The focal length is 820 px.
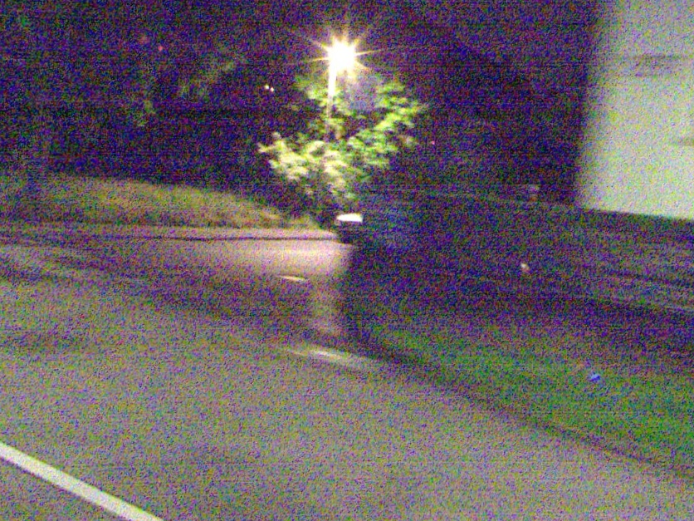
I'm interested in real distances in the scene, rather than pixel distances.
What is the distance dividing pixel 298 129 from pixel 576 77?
16.7 m

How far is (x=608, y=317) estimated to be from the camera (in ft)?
24.6

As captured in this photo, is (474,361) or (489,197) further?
(489,197)

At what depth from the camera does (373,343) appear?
8818 millimetres

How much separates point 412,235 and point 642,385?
3261 mm

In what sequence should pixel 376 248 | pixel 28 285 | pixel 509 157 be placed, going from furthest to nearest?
pixel 509 157 → pixel 28 285 → pixel 376 248

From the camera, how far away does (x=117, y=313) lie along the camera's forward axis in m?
9.49

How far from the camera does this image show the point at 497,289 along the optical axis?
8.20 metres

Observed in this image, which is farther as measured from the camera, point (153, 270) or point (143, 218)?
point (143, 218)

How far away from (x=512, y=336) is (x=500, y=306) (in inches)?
13.0

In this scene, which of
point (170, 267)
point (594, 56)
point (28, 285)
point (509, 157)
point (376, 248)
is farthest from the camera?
point (594, 56)

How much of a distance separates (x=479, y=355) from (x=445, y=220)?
167 cm

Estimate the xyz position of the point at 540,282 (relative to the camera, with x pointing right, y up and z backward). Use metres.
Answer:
(1.94, -0.21, -8.05)

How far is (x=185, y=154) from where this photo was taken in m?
36.1

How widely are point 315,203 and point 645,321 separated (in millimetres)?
23217

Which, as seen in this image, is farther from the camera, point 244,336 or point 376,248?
point 376,248

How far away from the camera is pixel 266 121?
33689mm

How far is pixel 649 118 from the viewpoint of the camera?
8752 mm

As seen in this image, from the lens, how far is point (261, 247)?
21.9 metres

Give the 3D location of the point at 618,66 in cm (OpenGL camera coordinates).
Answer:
(309, 213, -895)

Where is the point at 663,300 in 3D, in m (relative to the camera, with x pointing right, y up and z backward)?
(3.05, -0.38, -7.60)

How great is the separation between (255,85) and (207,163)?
152 inches

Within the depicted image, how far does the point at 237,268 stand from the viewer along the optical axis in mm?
16087
